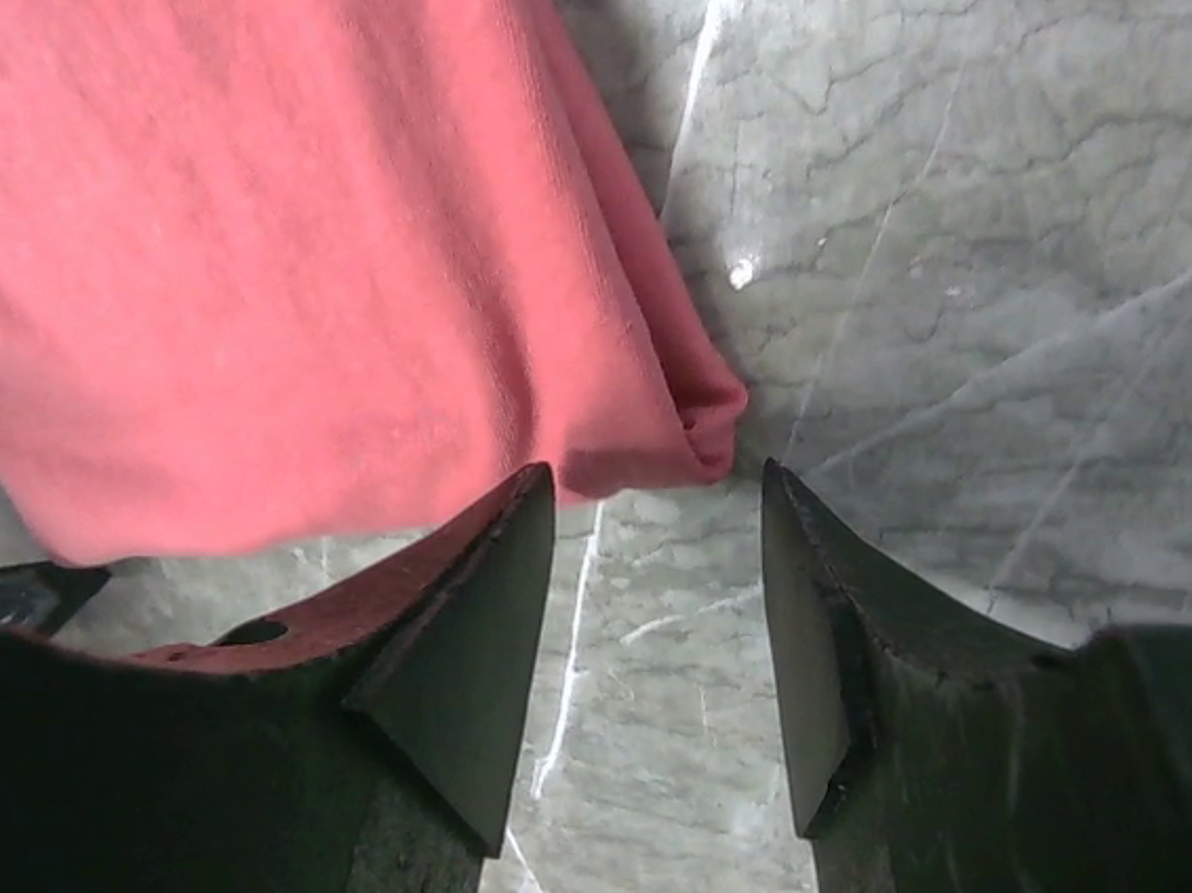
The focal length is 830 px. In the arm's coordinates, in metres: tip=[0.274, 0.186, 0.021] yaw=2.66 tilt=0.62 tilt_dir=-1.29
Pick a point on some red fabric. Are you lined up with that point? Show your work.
Red fabric: at (333, 262)
Where the gripper would land if it went straight down: (659, 481)
Offset right in the picture ≈ -0.072 m
Offset up in the picture ≈ 0.032 m
Picture right, in the arm's axes = (cos(yaw), sin(yaw)) = (cos(2.66), sin(2.66)) = (-0.886, 0.463)
Picture up, in the arm's axes = (-sin(yaw), cos(yaw)) = (-0.463, -0.886)
Move = offset right × picture right + offset up × picture up = -0.072 × (-0.886, 0.463) + 0.032 × (-0.463, -0.886) = (0.049, -0.062) m
Goal = tip + move = (0.274, 0.186) + (0.049, -0.062) = (0.323, 0.124) m
Length of the move = √(0.049² + (-0.062)²) = 0.079 m
Lined up (within 0.02 m)? 0.079 ≥ 0.02, so no
